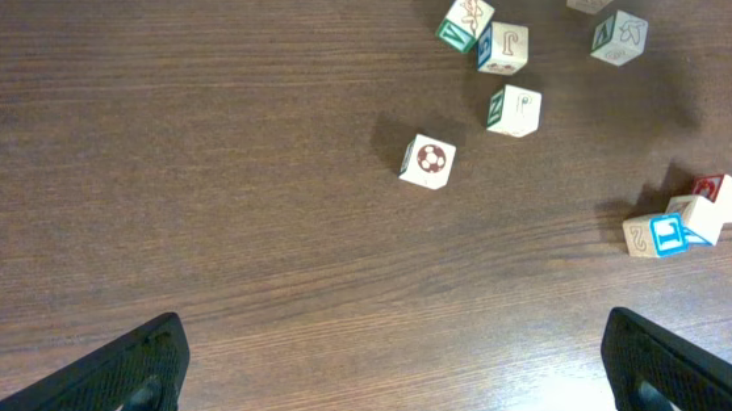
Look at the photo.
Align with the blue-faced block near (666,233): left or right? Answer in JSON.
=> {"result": "right"}
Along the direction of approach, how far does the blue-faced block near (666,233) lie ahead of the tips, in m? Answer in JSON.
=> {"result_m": 0.211}
